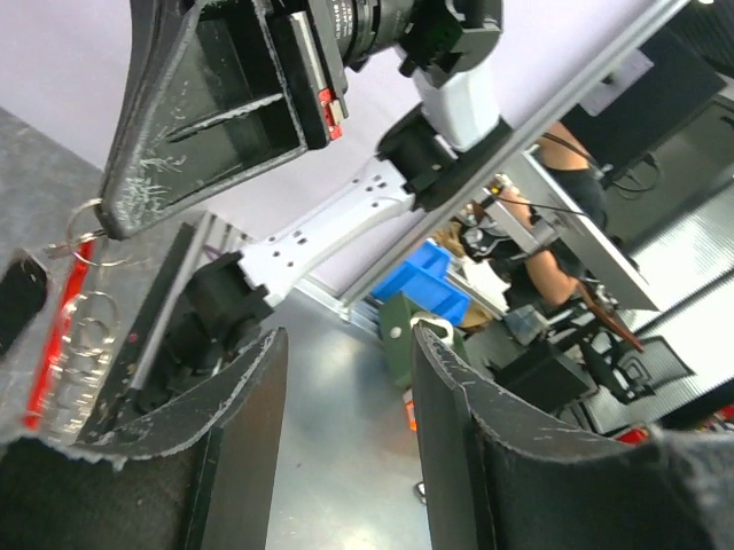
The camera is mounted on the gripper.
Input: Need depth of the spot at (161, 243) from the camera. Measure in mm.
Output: 686 millimetres
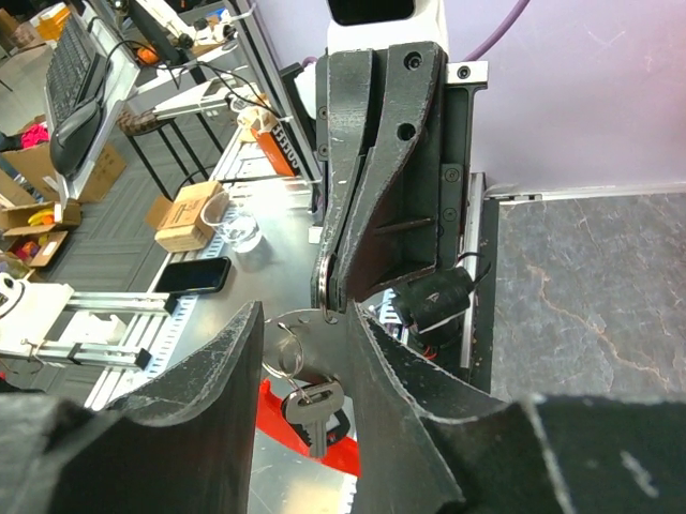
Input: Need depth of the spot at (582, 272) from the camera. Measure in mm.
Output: 633 millimetres
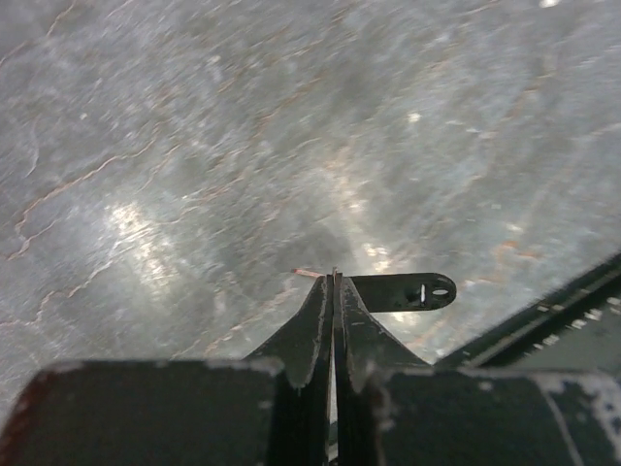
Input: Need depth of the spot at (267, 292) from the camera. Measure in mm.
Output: 199 millimetres
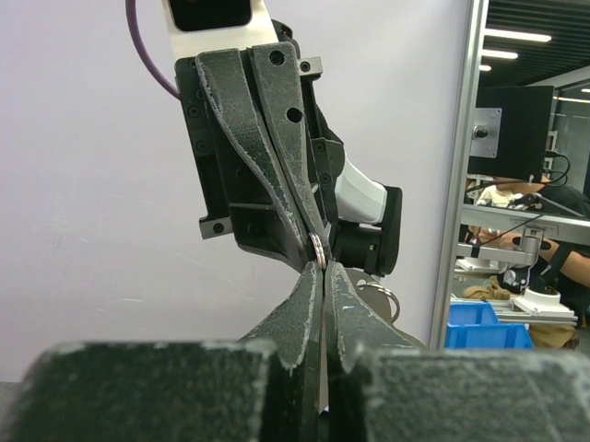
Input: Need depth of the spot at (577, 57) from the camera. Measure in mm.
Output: 4214 millimetres
